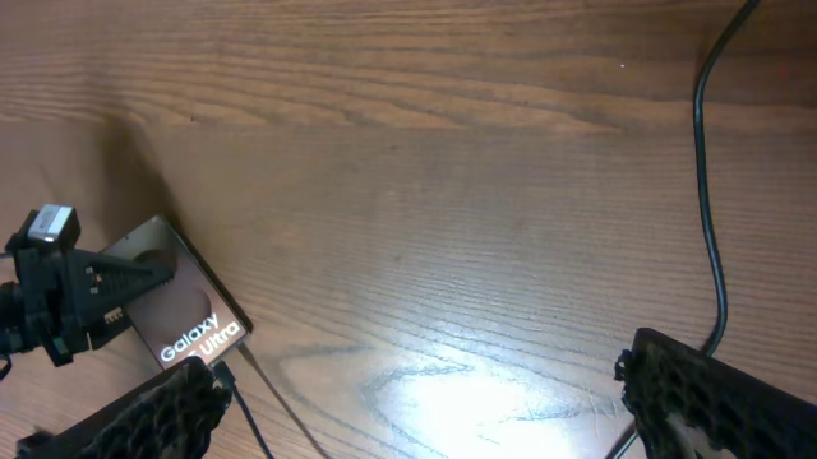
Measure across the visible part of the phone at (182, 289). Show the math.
True size ≈ 8.5 cm
Edge pixels: (133, 324), (210, 270)
Size in the image = √((210 − 133)² + (324 − 270)²) = 94 px
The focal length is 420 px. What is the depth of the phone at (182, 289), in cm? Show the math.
Distance = focal length × true size ÷ size in the image = 420 × 8.5 ÷ 94 = 38.0 cm
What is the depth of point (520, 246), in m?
0.295
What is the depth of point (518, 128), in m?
0.294
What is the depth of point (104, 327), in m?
0.366
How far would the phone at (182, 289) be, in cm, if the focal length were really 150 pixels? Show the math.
Distance = focal length × true size ÷ size in the image = 150 × 8.5 ÷ 94 = 13.6 cm
